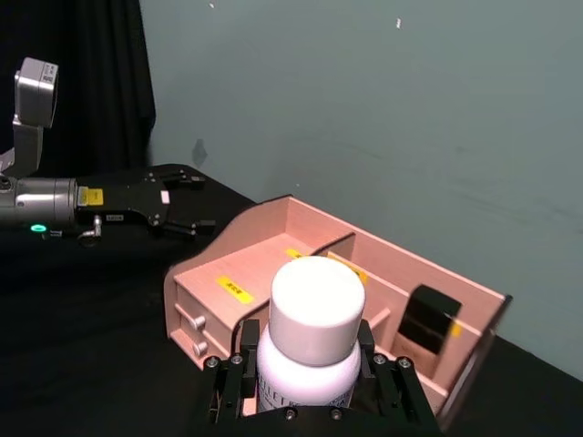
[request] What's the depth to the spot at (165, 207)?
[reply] 418 millimeters
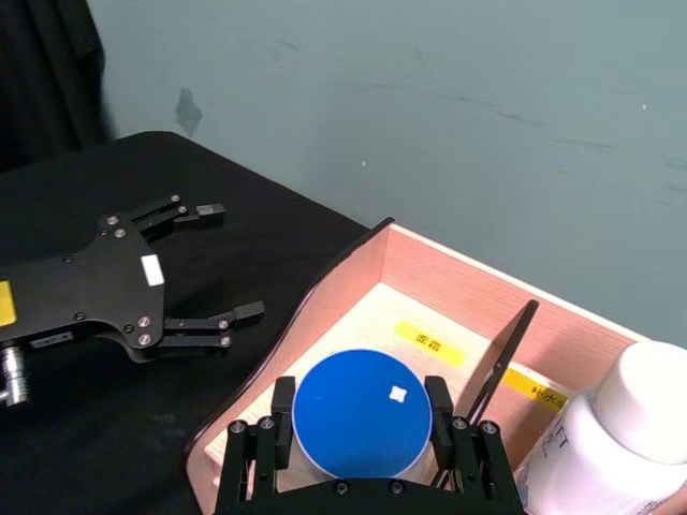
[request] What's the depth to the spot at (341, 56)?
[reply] 449 millimeters
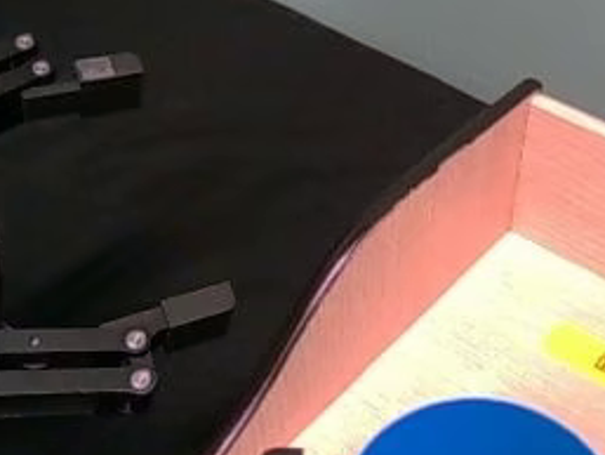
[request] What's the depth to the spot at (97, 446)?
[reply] 352 millimeters
